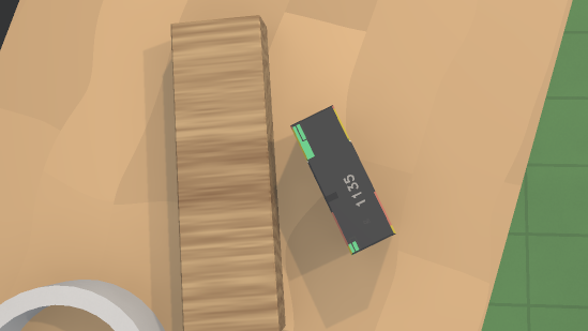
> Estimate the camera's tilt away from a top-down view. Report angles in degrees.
9
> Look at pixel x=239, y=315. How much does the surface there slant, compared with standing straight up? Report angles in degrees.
90
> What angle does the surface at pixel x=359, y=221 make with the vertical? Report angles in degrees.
90
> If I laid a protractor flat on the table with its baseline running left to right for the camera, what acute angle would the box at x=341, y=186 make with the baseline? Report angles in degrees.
65
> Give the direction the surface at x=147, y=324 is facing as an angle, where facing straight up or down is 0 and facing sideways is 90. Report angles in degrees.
90
